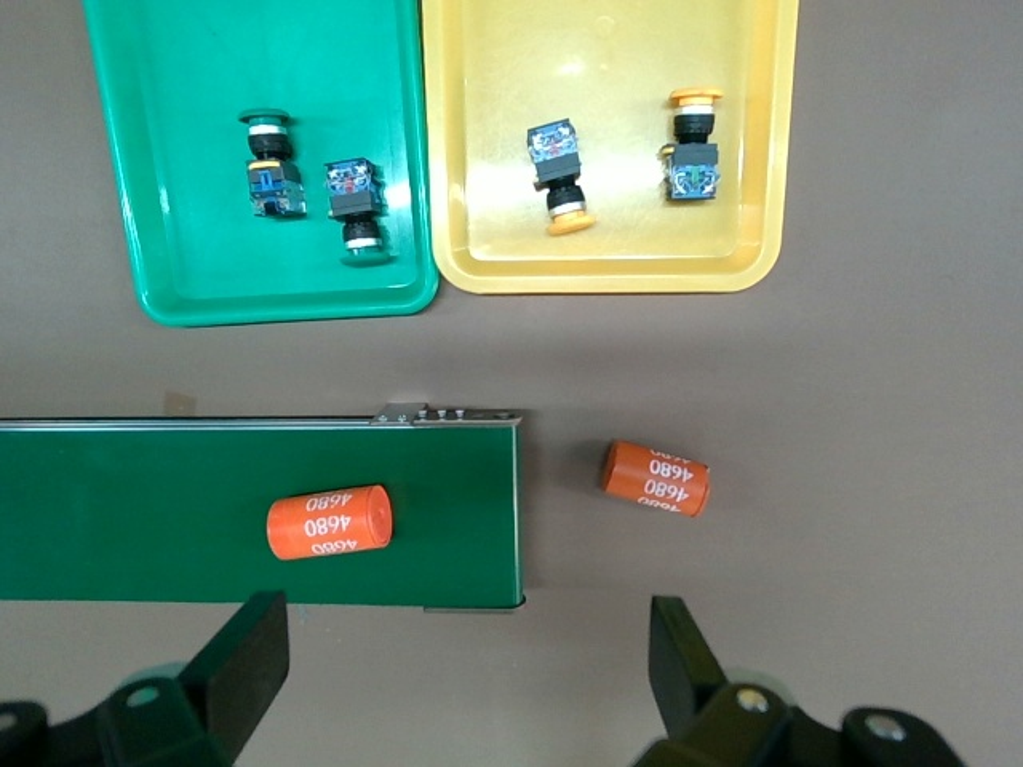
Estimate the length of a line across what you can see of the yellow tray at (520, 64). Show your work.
Physical span ≈ 26.5 cm
Opposite edges: (429, 147), (787, 147)
Apparent span = 787 − 429 = 358 px
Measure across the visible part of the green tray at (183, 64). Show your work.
Physical span ≈ 24.8 cm
Opposite edges: (114, 165), (423, 146)
Apparent span = √((423 − 114)² + (165 − 146)²) = 310 px
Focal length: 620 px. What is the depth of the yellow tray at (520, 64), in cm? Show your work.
Distance = focal length × physical span ÷ apparent span = 620 × 26.5 ÷ 358 = 45.9 cm
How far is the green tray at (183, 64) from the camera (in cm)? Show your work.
Distance = focal length × physical span ÷ apparent span = 620 × 24.8 ÷ 310 = 49.6 cm
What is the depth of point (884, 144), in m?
0.468
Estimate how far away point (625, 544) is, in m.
0.552
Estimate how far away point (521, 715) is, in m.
0.595
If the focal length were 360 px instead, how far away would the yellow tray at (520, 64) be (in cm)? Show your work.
Distance = focal length × physical span ÷ apparent span = 360 × 26.5 ÷ 358 = 26.6 cm
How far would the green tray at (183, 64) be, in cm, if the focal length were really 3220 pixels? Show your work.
Distance = focal length × physical span ÷ apparent span = 3220 × 24.8 ÷ 310 = 257.6 cm
